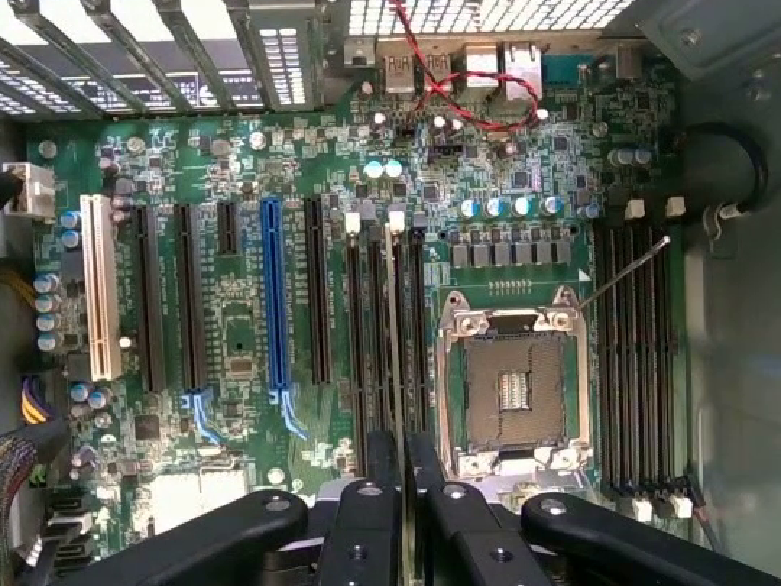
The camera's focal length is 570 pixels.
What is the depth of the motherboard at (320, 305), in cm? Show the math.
Actual size ≈ 31.9 cm
Edges: (38, 339), (680, 264)
Size in the image = √((680 − 38)² + (339 − 264)²) = 646 px
Distance from the camera = focal length × actual size ÷ size in the image = 570 × 31.9 ÷ 646 = 28.1 cm
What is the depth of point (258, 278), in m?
0.281
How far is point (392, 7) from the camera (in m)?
0.217
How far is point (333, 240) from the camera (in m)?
0.281
